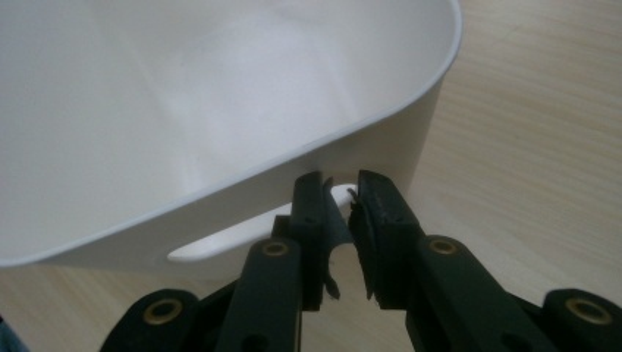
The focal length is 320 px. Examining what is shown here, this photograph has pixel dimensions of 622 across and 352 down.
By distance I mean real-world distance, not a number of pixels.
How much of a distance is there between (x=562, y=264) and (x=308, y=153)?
0.640ft

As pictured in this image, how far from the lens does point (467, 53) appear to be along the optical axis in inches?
10.19

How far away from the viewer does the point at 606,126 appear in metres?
0.217

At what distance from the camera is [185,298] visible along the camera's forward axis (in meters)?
0.062

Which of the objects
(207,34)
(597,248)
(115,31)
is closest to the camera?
(597,248)

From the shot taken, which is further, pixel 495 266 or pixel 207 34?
pixel 207 34

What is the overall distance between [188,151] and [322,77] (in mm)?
127

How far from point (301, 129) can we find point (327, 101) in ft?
0.101

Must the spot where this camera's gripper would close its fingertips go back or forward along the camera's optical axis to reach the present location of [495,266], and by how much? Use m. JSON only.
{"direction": "forward", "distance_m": 0.087}

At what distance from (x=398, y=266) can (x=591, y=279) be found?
0.611ft

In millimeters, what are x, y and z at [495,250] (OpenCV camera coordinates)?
(118, 48, 202)

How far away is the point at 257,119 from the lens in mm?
265

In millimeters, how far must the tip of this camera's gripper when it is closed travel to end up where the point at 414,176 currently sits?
135

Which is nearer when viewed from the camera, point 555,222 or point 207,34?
point 555,222

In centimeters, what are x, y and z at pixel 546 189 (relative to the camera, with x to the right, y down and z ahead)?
(15.6, 0.9, 20.9)

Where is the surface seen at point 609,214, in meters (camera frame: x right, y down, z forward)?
(0.186, 0.024, 0.197)

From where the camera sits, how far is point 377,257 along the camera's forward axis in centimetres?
7.7

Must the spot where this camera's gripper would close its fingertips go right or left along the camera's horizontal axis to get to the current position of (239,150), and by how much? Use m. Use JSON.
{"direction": "left", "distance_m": 0.066}

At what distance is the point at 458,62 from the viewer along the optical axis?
0.845 feet

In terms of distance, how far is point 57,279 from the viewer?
259mm

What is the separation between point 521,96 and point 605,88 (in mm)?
54

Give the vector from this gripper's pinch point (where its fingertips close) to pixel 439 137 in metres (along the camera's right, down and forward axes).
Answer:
(0.087, -0.035, 0.125)

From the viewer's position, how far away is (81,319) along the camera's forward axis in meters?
0.243

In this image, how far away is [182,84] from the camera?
28.2 cm

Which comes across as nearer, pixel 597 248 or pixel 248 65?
pixel 597 248

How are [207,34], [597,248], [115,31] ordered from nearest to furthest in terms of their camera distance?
1. [597,248]
2. [115,31]
3. [207,34]
